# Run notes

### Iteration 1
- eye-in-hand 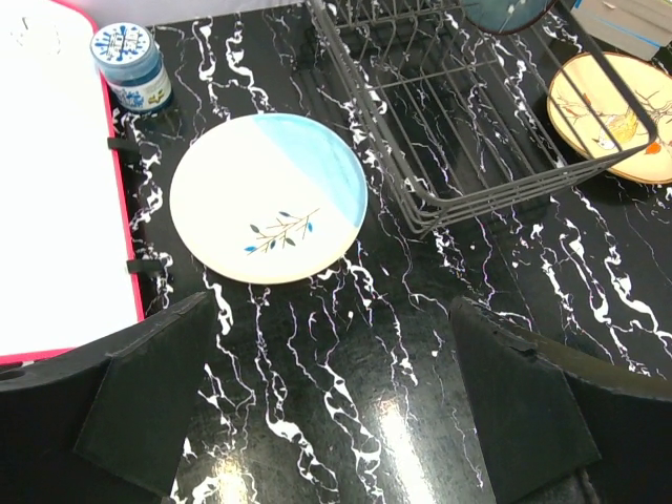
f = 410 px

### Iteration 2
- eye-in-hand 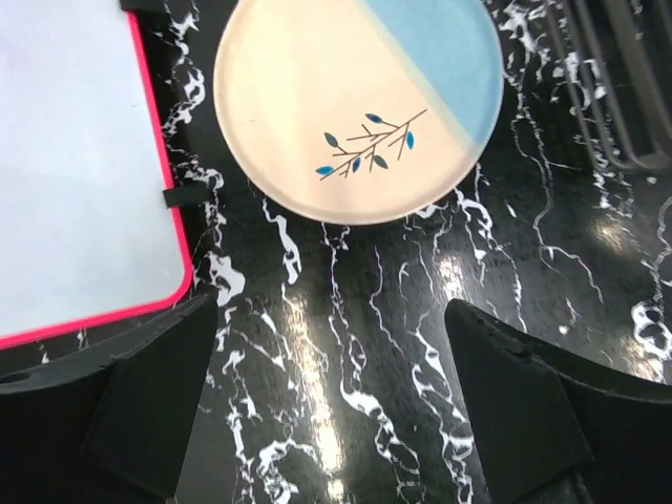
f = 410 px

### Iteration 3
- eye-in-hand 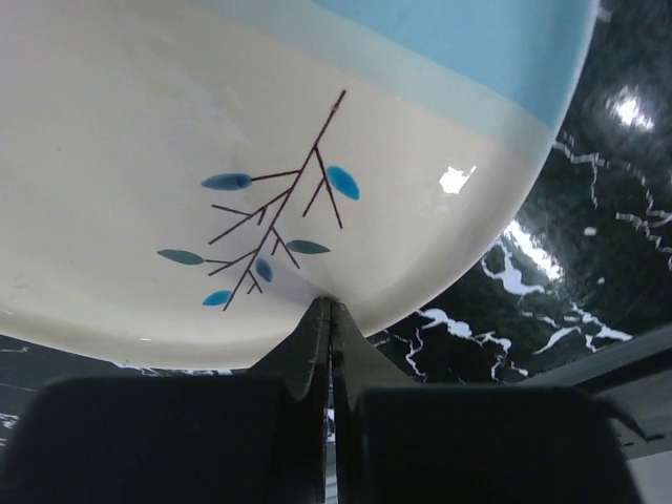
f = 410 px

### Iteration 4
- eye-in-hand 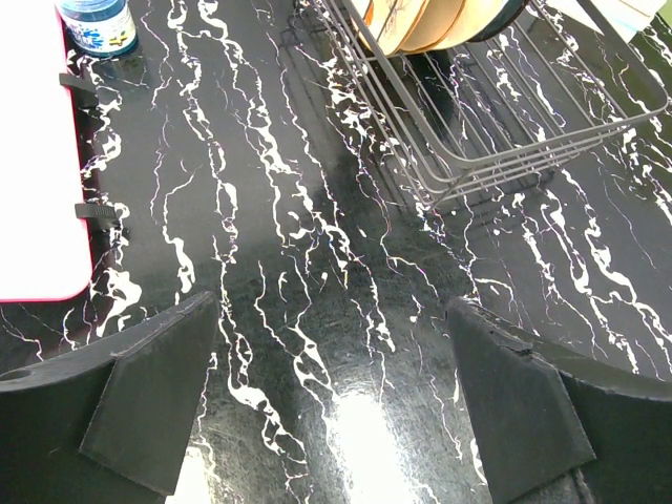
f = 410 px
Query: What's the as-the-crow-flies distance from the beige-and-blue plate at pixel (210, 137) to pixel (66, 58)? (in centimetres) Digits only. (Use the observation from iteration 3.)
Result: 3.5
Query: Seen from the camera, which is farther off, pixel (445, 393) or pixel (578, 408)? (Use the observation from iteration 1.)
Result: pixel (445, 393)
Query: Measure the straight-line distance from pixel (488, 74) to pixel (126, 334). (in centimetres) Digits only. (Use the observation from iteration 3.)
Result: 15.6
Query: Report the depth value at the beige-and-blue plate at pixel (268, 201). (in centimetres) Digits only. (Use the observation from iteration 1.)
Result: 44.0
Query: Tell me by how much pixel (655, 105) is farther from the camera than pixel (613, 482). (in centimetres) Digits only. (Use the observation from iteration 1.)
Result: 46.3
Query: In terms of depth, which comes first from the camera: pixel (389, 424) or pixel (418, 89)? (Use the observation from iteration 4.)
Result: pixel (389, 424)
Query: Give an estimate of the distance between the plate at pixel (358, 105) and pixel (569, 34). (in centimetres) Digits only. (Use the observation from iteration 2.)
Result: 16.4
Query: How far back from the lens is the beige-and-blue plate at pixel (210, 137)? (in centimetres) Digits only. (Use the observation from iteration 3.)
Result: 10.6
